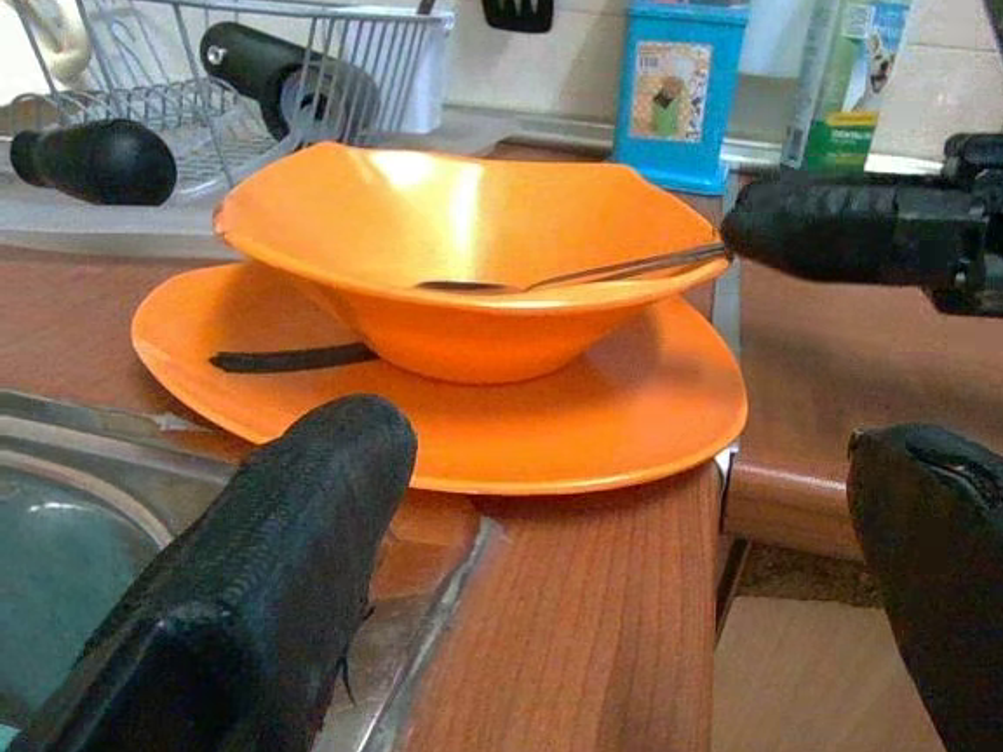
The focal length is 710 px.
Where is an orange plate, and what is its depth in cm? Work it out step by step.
Position in the image: (652, 401)
Opposite edges: (143, 360), (746, 409)
Apparent size = sqrt((746 - 143)^2 + (409 - 360)^2) = 605 px
Real size: about 21.0 cm
Distance = focal length * real size / apparent size = 710 * 21.0 / 605 = 24.6 cm
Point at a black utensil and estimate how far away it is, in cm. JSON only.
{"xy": [516, 4], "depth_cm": 71.1}
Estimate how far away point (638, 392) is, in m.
0.273
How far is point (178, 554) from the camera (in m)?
0.063
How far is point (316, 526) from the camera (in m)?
0.069
